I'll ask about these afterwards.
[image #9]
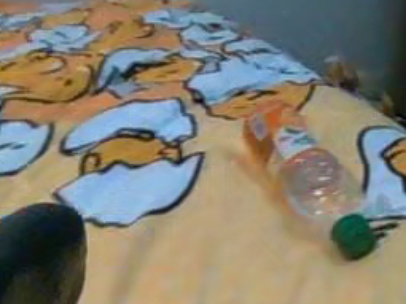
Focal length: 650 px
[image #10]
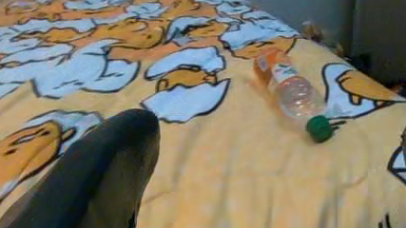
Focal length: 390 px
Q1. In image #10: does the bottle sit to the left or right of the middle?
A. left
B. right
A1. B

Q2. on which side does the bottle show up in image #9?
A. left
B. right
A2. B

